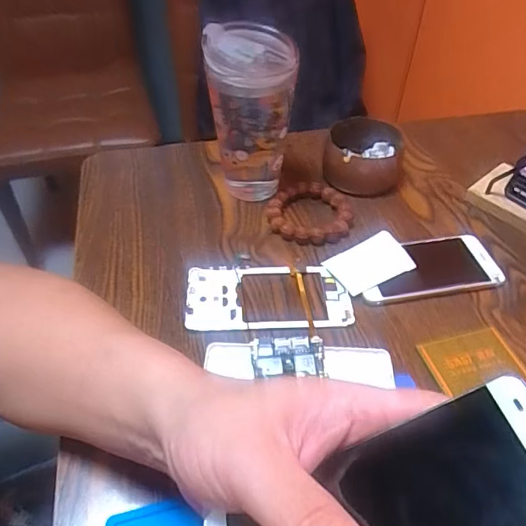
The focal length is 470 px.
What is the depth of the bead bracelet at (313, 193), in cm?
48.6
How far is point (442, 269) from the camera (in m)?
0.437
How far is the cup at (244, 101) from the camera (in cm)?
47.6
